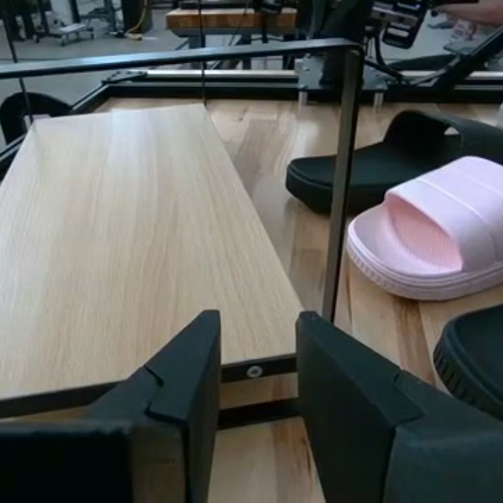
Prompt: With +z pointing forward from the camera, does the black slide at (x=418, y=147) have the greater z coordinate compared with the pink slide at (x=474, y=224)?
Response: yes

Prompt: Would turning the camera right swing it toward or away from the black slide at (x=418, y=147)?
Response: toward

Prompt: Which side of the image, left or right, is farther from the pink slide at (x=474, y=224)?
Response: left

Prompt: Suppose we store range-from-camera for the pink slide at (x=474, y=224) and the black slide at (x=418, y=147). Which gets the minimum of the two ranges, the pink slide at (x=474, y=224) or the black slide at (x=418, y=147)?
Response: the pink slide

